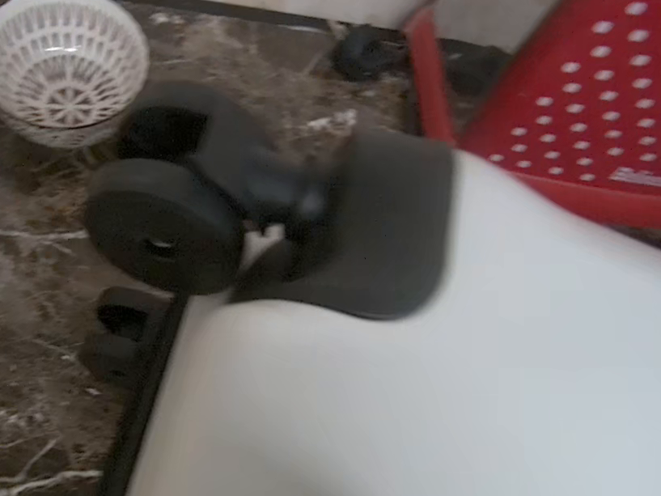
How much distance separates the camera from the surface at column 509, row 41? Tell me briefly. Somewhere near 16.1 in.
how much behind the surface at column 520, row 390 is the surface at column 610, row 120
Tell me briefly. 10.4 in farther.
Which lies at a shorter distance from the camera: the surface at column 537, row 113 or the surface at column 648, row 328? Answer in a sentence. The surface at column 648, row 328 is closer to the camera.
